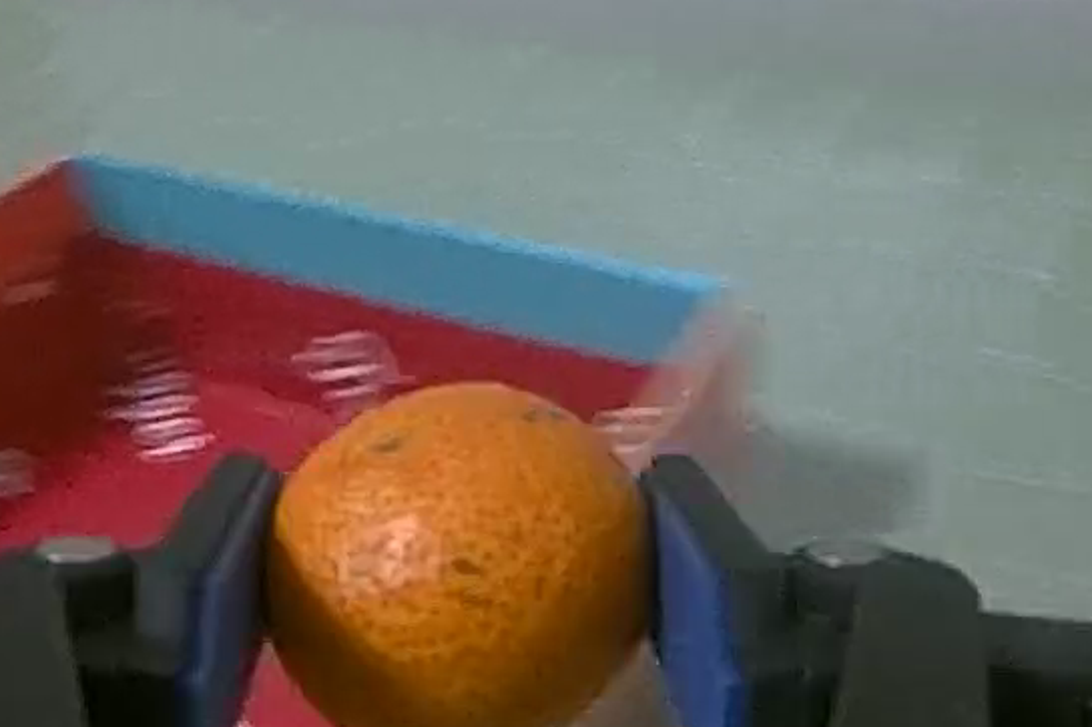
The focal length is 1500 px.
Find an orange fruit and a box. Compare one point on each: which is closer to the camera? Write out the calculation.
Orange fruit: at (456, 577), depth: about 10.5 cm
Box: at (55, 368), depth: about 33.4 cm
Depths: 10.5 < 33.4
Closer to the camera: orange fruit
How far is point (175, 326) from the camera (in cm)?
33.9
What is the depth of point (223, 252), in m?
0.32
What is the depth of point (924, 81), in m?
0.45
